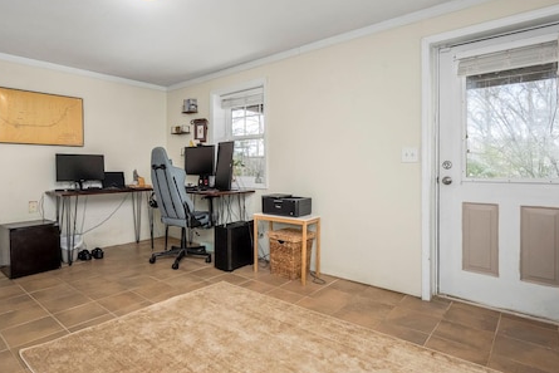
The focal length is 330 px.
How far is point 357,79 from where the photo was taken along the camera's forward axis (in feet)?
10.3

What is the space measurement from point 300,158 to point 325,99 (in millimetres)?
658

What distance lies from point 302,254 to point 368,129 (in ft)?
4.22

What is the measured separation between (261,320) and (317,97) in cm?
218

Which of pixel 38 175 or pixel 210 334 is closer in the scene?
pixel 210 334

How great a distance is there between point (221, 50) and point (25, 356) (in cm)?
310

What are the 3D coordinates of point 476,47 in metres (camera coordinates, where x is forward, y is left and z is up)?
(2.68, -1.50, 1.08)

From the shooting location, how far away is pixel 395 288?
3.00m

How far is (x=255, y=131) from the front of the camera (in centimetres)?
412

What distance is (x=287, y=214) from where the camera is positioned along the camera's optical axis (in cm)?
326

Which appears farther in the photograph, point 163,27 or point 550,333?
point 163,27

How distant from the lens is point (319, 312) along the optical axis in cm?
253

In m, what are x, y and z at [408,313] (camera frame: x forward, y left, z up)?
(2.58, -0.94, -0.93)

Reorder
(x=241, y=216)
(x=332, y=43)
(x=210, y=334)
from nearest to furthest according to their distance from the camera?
1. (x=210, y=334)
2. (x=332, y=43)
3. (x=241, y=216)

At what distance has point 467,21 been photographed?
2616mm

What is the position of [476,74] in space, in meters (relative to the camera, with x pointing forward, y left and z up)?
(2.71, -1.51, 0.87)

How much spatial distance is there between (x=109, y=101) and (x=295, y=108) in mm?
2604

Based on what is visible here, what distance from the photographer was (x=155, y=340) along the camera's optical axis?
2.02 meters

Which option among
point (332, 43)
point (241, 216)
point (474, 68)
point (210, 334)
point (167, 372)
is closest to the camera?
point (167, 372)

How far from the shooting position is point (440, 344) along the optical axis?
2.15m

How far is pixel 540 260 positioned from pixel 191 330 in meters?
2.47

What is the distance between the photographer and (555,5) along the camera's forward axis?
7.60ft
